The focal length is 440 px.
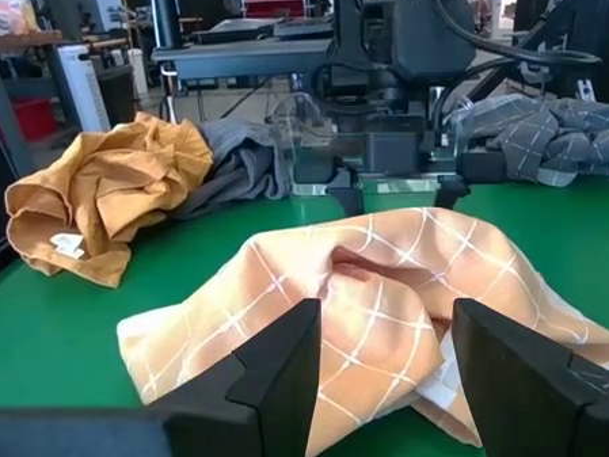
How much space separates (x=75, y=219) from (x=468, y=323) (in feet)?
1.55

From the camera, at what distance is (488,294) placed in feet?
0.70

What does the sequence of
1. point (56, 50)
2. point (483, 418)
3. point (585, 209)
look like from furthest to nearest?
point (56, 50) → point (585, 209) → point (483, 418)

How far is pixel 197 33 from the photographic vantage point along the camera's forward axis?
1.29 meters

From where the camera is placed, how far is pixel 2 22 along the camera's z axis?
2.86 meters

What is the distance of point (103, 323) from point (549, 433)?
0.38 metres

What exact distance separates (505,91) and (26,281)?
0.73m

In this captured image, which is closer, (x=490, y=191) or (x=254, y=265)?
(x=254, y=265)

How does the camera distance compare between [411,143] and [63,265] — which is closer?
[411,143]

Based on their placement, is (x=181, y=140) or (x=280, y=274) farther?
(x=181, y=140)

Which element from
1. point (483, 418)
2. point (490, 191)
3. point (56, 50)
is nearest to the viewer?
point (483, 418)

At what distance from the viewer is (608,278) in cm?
36.5

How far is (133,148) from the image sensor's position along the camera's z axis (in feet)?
1.80

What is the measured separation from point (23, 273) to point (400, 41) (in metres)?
0.42

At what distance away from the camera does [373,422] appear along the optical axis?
0.26 metres

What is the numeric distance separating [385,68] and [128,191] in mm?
308

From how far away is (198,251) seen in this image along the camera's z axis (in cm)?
48.0

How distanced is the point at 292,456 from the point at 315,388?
0.02m

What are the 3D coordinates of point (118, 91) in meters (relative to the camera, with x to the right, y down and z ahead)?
(-1.870, -1.388, 4.676)

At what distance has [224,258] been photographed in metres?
0.46

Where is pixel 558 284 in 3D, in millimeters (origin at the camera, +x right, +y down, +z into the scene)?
(224, 49, 366)

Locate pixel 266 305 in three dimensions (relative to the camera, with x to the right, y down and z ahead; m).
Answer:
(-0.018, 0.038, 0.219)

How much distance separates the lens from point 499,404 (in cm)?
7.5
